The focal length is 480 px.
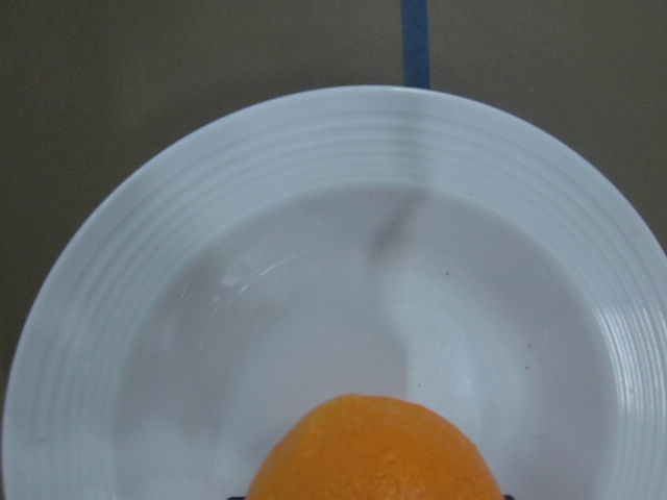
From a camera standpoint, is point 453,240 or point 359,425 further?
point 453,240

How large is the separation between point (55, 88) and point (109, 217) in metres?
0.065

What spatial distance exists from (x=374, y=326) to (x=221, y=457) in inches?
2.79

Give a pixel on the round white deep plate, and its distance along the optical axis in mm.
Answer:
(522, 207), 156 mm

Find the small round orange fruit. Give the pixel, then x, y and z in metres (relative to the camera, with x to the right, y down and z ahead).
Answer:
(370,454), at (0.010, 0.054, 0.128)

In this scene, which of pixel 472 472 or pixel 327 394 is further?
pixel 327 394

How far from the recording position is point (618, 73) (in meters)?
0.189

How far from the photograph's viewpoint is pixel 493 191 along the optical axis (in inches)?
6.08

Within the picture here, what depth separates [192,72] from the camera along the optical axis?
0.571ft

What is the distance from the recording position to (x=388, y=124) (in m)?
0.147

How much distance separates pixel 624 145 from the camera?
191 mm

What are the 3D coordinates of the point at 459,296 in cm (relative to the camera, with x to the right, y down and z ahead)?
(4.5, 1.6, 17.4)

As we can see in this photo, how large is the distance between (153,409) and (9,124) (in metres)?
0.112

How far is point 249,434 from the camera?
0.173 meters

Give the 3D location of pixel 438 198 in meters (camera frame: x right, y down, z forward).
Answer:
(0.034, -0.017, 0.156)

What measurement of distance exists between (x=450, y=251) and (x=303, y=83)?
81 mm

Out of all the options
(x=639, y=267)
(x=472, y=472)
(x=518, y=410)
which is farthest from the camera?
(x=518, y=410)

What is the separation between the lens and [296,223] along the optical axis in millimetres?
158

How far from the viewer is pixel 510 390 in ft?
0.586
